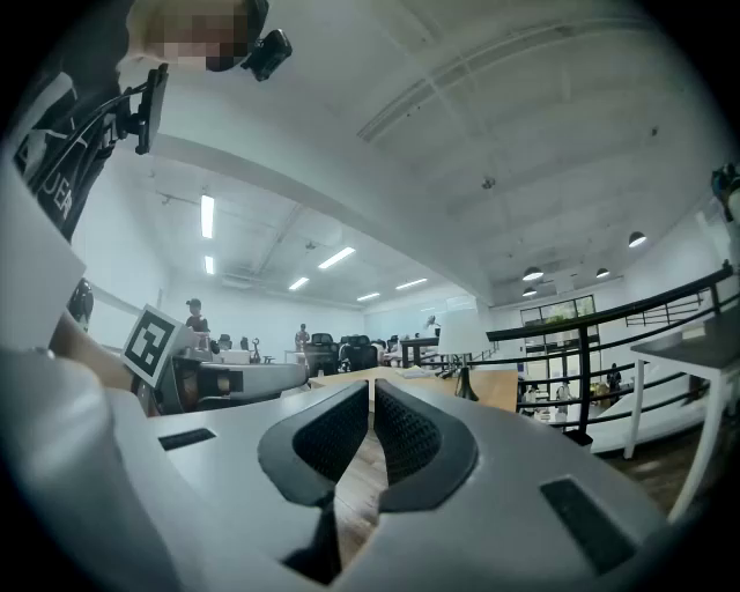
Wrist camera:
**Between the point at (x=231, y=260) and the point at (x=267, y=315), how much farther out is the latter?**
Around 1.34 m.

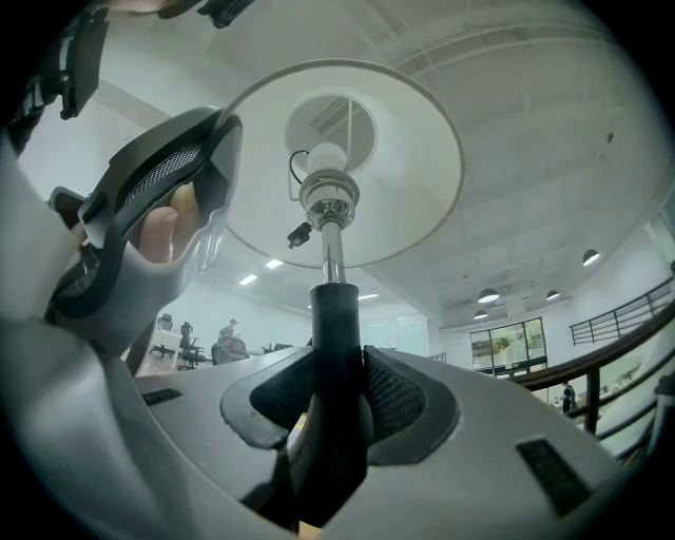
**Between the point at (x=475, y=272) and the point at (x=436, y=328), how much farther out is the latter?**
Around 1.51 m.

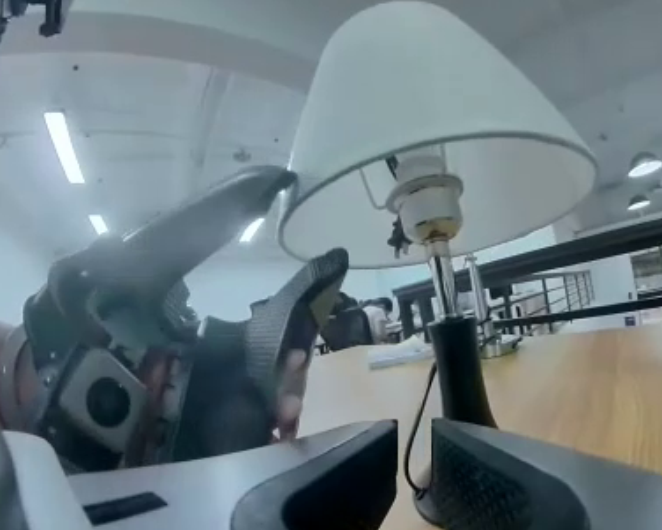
**Between the stem near (x=442, y=289) and the point at (x=421, y=296), how much farther out is the latter?**
Around 1.03 m.

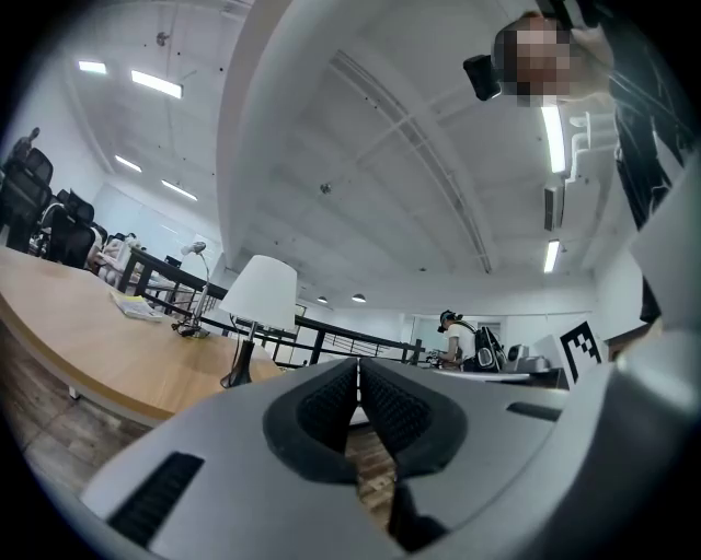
**Between the lamp near (x=260, y=292) and the point at (x=307, y=253), how much farther out is the latter?**
Around 5.64 m.

